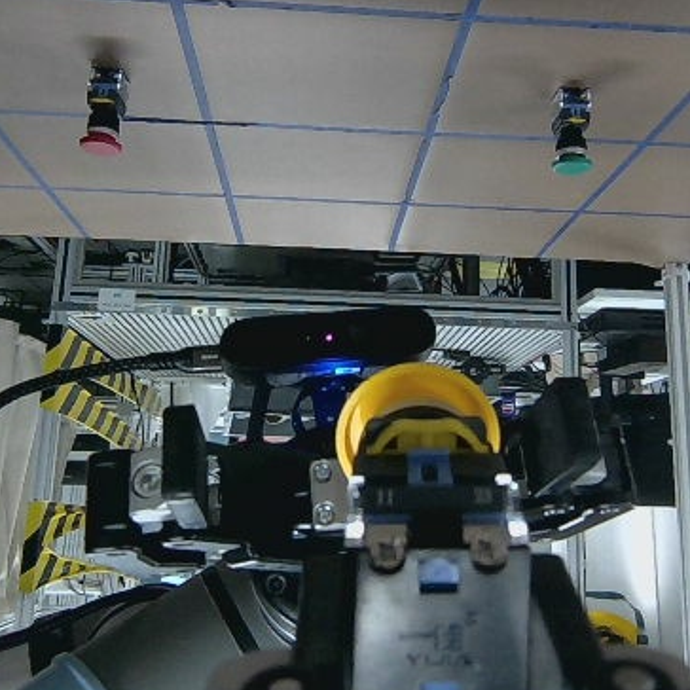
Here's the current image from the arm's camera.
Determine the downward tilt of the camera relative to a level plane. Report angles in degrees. 10°.
